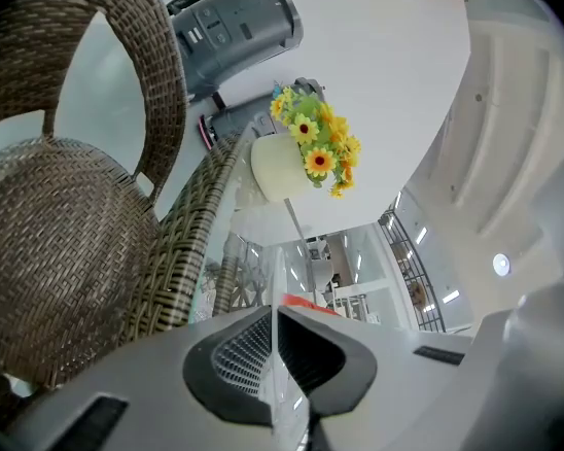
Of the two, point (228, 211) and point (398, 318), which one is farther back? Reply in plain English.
My answer is point (398, 318).
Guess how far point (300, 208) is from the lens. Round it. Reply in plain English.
I'd say 9 feet.
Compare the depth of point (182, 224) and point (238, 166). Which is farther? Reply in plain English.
point (238, 166)
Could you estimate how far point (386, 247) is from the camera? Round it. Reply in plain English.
14 feet from the camera.
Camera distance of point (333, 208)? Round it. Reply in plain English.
Maybe 9 feet.
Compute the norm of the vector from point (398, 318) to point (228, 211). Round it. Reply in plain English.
Straight line: 15 feet.
